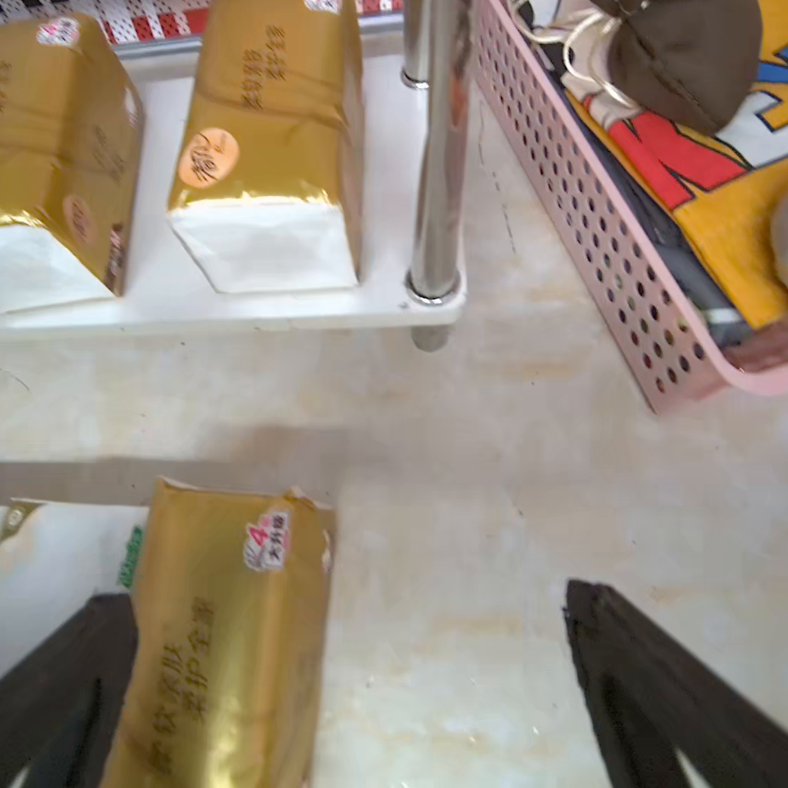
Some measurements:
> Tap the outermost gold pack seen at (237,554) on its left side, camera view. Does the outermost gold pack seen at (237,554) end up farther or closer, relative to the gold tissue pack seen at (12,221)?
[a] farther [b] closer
[a] farther
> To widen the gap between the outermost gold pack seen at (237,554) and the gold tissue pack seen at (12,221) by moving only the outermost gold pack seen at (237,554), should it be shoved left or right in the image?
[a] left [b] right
[b] right
